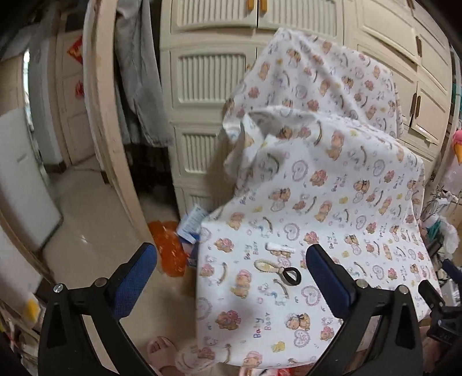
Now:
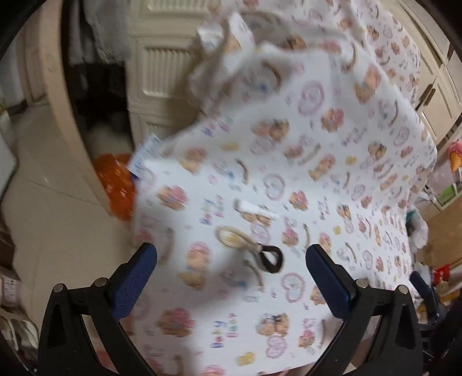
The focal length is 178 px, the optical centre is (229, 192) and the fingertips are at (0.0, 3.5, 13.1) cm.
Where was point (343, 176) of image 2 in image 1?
[342, 213]
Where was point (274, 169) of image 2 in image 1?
[289, 219]
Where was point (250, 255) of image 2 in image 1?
[277, 275]
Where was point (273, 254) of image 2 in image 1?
[293, 272]
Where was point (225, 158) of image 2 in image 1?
[256, 217]
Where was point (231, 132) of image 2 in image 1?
[256, 200]
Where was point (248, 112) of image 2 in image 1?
[264, 187]
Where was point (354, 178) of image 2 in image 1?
[352, 212]
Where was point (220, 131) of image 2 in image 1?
[249, 201]
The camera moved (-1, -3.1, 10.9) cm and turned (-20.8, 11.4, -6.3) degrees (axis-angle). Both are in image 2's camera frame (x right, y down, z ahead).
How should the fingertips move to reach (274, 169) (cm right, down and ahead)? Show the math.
Match in image 1: (289, 219)
Lens distortion: too large to triangulate
Depth ≈ 21.9 cm
Right of the camera ≈ 5.6 cm
Down from the camera ≈ -3.0 cm
Offset = (right, down, depth) - fingertips = (5.6, -3.0, 21.9) - (0.0, 3.5, 13.1) = (5.6, -6.5, 8.8) cm
If I closed now, would that point be between the fingertips? no
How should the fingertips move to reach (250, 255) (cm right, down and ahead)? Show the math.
Match in image 1: (277, 275)
Lens distortion: too large to triangulate
Depth ≈ 18.0 cm
Right of the camera ≈ 2.2 cm
Down from the camera ≈ 6.6 cm
Offset = (right, down, depth) - fingertips = (2.2, 6.6, 18.0) - (0.0, 3.5, 13.1) = (2.2, 3.1, 4.9) cm
If I closed now, would that point be between the fingertips? no
